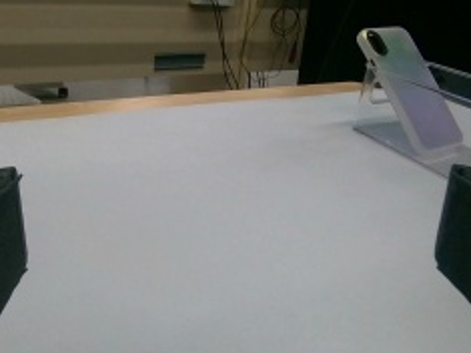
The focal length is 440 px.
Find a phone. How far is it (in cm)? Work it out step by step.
Pixel: (387, 45)
Edge pixels: (379, 28), (445, 154)
Size in the image = √((445 − 379)² + (154 − 28)²) = 142 px
Actual size ≈ 15.0 cm
Depth = focal length × actual size ÷ size in the image = 440 × 15.0 ÷ 142 = 46.5 cm
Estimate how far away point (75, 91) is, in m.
2.118
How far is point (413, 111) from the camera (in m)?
0.423
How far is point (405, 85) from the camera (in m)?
0.435
